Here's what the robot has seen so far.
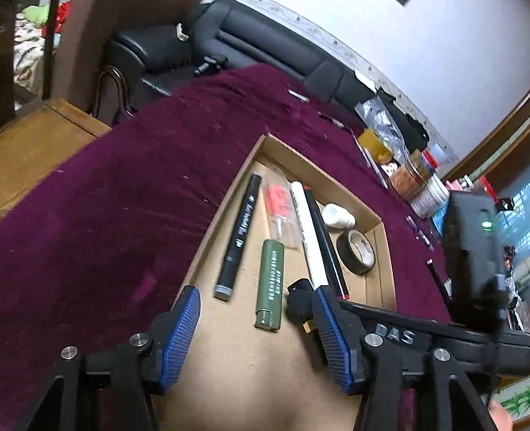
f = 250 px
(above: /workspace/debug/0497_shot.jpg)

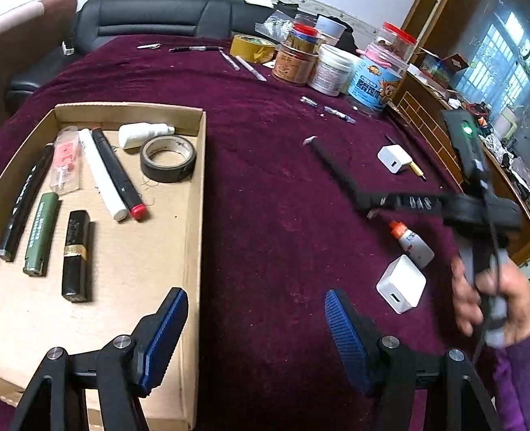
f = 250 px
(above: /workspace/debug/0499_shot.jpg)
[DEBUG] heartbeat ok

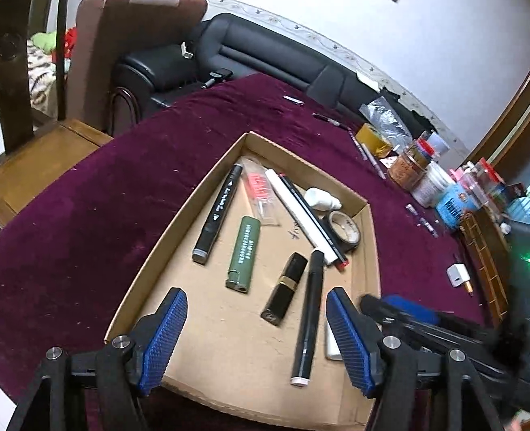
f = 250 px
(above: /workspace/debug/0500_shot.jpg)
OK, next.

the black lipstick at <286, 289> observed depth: 8.2 inches
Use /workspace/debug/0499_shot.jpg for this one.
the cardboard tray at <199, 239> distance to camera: 6.3 inches
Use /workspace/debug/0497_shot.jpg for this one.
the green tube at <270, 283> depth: 7.4 inches
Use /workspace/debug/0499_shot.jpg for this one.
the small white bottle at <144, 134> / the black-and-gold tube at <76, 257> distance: 5.8 inches
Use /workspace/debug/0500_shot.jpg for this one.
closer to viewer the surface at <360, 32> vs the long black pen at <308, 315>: the long black pen at <308, 315>
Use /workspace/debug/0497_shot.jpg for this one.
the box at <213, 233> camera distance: 6.7 inches
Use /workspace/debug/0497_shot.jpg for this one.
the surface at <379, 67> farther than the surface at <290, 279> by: 44.1 inches
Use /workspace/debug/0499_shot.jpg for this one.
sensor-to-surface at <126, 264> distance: 6.6 inches
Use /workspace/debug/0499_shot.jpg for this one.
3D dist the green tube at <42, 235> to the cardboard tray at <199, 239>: 5.5 inches
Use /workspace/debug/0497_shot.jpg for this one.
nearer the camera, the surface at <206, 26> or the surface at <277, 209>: the surface at <277, 209>
